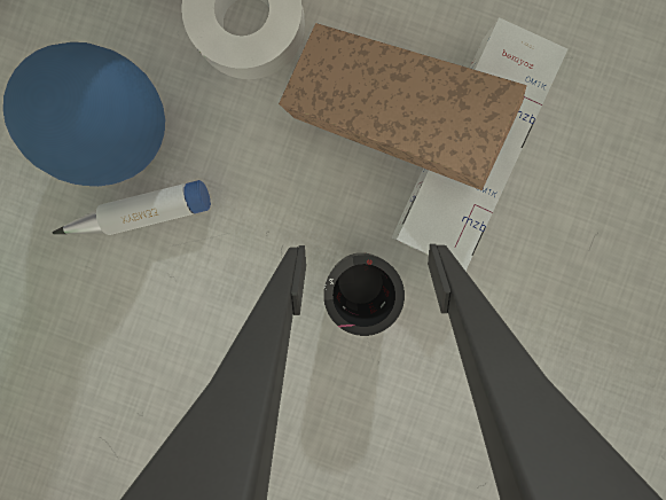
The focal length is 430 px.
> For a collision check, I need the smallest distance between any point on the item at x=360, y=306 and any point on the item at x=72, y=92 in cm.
11.6 cm.
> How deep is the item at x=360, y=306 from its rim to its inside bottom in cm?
5.1 cm.
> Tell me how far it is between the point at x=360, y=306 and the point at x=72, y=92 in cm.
18.3 cm.
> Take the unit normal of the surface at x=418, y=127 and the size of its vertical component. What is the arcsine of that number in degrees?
72°.
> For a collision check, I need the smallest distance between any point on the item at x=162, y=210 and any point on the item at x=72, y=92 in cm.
1.2 cm.
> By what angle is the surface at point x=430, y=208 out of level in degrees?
0°.
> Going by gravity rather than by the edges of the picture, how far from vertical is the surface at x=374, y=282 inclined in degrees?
90°.
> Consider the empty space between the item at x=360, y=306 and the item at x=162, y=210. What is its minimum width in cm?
8.3 cm.
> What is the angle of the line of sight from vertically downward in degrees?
4°.
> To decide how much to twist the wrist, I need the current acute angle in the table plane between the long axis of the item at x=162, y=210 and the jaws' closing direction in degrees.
13°.
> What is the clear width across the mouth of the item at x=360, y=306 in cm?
3.1 cm.
